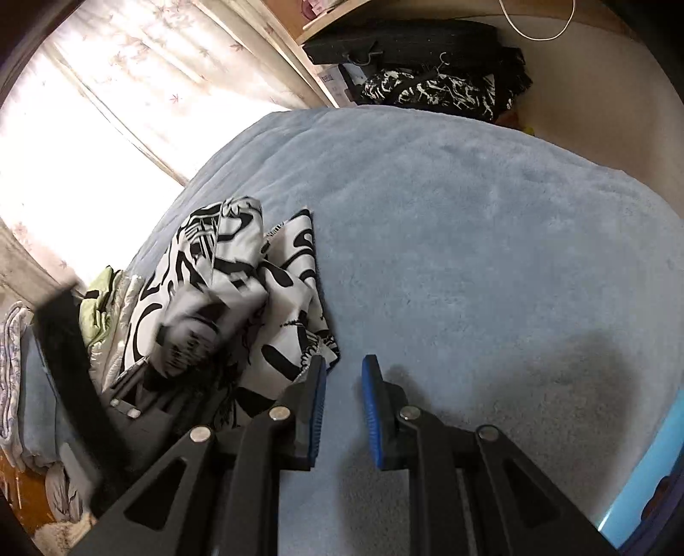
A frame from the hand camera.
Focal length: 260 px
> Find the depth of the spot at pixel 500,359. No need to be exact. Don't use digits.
One hundred seventeen millimetres.
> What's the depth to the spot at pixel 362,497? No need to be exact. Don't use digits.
One hundred fifteen millimetres.
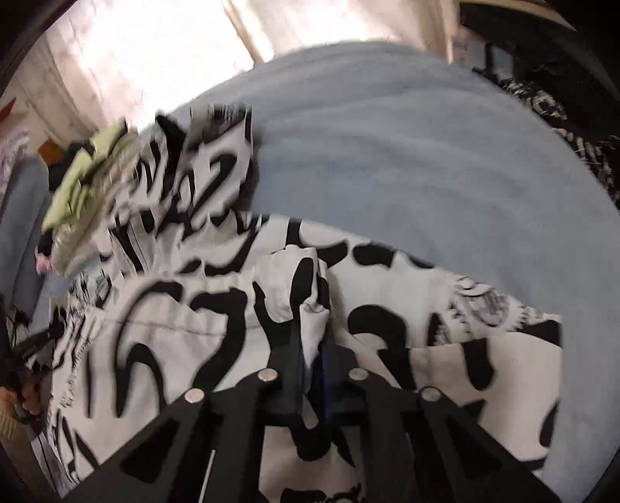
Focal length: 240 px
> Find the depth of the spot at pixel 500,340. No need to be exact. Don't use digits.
Eighty-eight millimetres.
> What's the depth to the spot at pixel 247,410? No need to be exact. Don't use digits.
Sixty millimetres.
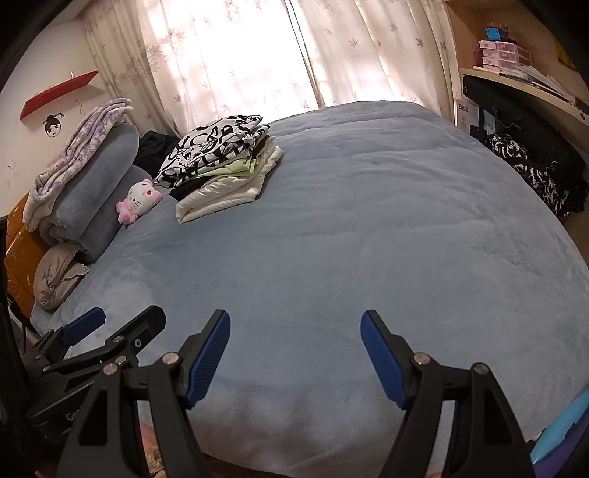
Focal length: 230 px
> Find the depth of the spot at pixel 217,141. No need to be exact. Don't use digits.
Five hundred twenty-one millimetres.
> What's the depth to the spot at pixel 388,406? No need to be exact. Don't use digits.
One hundred seventy-eight millimetres.
